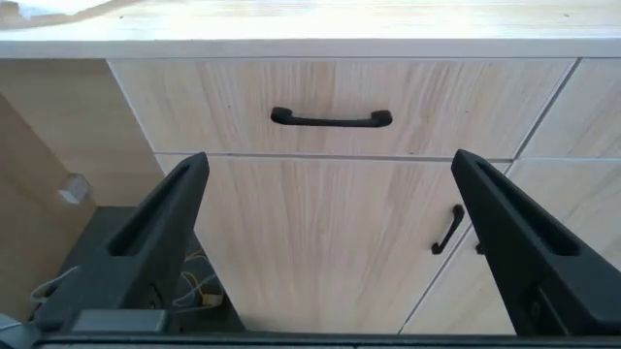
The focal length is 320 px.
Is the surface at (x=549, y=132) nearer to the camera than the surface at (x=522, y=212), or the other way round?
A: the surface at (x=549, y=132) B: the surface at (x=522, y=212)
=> B
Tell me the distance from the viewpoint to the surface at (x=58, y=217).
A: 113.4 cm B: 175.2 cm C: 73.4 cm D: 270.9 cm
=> A
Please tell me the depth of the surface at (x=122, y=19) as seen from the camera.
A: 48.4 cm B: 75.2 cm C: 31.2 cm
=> C
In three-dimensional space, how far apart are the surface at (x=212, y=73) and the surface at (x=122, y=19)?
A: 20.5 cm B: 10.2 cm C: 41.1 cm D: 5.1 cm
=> B
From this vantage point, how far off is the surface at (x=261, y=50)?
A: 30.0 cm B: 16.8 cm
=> A
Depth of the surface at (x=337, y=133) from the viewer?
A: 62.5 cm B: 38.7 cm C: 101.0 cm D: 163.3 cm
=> B
